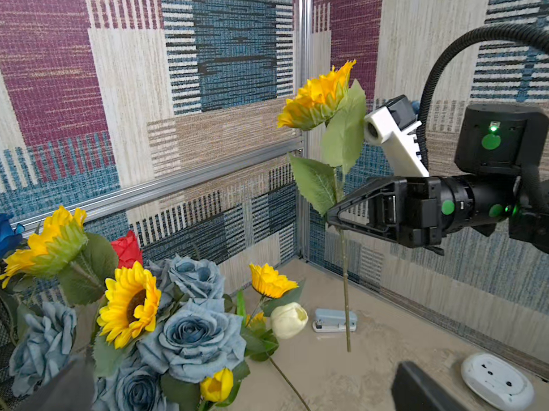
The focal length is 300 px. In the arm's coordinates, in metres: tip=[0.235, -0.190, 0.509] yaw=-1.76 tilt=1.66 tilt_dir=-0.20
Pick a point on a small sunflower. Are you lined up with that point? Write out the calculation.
Small sunflower: pixel (132, 294)
Going straight down, the gripper lands: below the image
Offset right in the image ~ -0.129 m
Offset up in the image ~ 0.187 m
Image right, in the arm's axes = (cos(yaw), sin(yaw)) = (cos(-1.76), sin(-1.76)) = (-0.188, -0.982)
Image up, in the arm's axes = (-sin(yaw), cos(yaw)) = (0.982, -0.188)
Move = offset right * image right + offset up * image up = -0.129 * (-0.188, -0.982) + 0.187 * (0.982, -0.188) = (0.208, 0.092) m
New position = tip + move = (0.235, -0.190) + (0.208, 0.092) = (0.443, -0.098) m
Distance to move = sqrt(0.208**2 + 0.092**2) = 0.227 m
Lined up (within 0.02 m)? 0.227 >= 0.02, so no
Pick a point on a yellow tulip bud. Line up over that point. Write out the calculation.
Yellow tulip bud: pixel (216, 387)
Going straight down, the gripper lands: below the image
Offset right in the image ~ -0.044 m
Offset up in the image ~ 0.127 m
Image right, in the arm's axes = (cos(yaw), sin(yaw)) = (cos(-1.76), sin(-1.76)) = (-0.188, -0.982)
Image up, in the arm's axes = (-sin(yaw), cos(yaw)) = (0.982, -0.188)
Move = offset right * image right + offset up * image up = -0.044 * (-0.188, -0.982) + 0.127 * (0.982, -0.188) = (0.133, 0.019) m
New position = tip + move = (0.235, -0.190) + (0.133, 0.019) = (0.368, -0.171) m
Distance to move = sqrt(0.133**2 + 0.019**2) = 0.134 m
Lined up before the move (within 0.02 m)? 0.134 >= 0.02, so no
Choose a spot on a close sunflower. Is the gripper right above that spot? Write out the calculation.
Close sunflower: pixel (311, 108)
Going straight down, the gripper lands: below the image
Offset right in the image ~ 0.065 m
Offset up in the image ~ 0.241 m
Image right, in the arm's axes = (cos(yaw), sin(yaw)) = (cos(-1.76), sin(-1.76)) = (-0.188, -0.982)
Image up, in the arm's axes = (-sin(yaw), cos(yaw)) = (0.982, -0.188)
Move = offset right * image right + offset up * image up = 0.065 * (-0.188, -0.982) + 0.241 * (0.982, -0.188) = (0.224, -0.109) m
New position = tip + move = (0.235, -0.190) + (0.224, -0.109) = (0.459, -0.299) m
Distance to move = sqrt(0.224**2 + (-0.109)**2) = 0.249 m
Lined up (within 0.02 m)? 0.249 >= 0.02, so no
